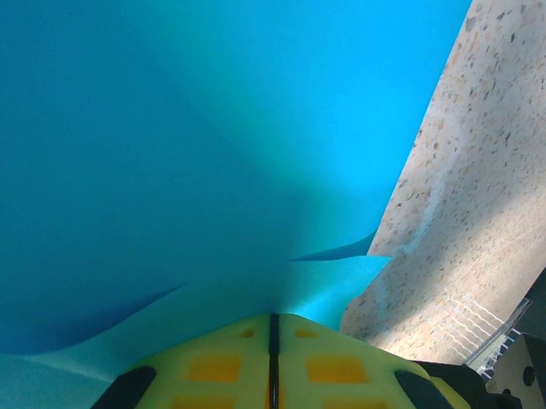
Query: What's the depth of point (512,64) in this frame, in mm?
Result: 109 mm
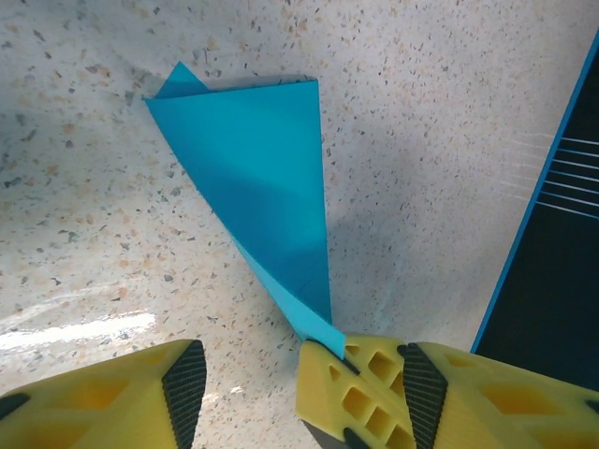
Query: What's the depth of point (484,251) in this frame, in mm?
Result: 459 mm
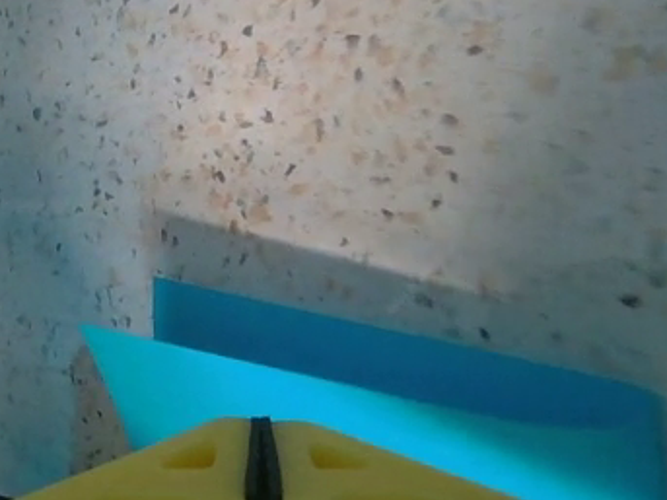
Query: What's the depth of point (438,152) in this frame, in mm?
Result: 114 mm
